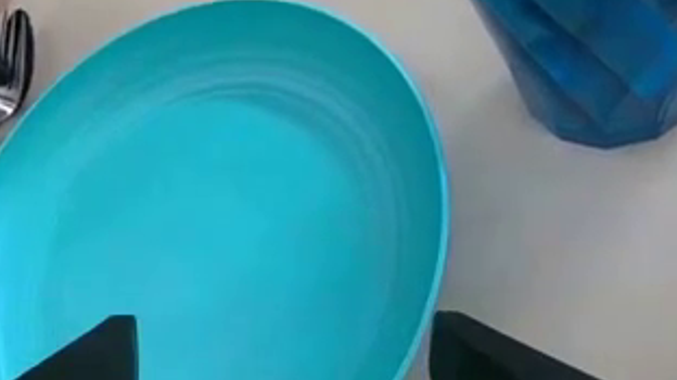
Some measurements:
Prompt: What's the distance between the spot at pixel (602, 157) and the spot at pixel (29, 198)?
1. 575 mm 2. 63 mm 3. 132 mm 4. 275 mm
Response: 4

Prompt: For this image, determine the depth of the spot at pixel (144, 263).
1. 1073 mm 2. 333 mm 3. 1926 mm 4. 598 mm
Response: 2

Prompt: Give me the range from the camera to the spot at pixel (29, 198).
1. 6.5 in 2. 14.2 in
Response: 2

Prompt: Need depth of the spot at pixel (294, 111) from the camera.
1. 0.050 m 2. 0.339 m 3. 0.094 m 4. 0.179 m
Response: 2

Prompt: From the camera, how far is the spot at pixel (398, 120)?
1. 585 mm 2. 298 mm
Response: 2

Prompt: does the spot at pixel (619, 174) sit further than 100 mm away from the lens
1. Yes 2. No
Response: 1

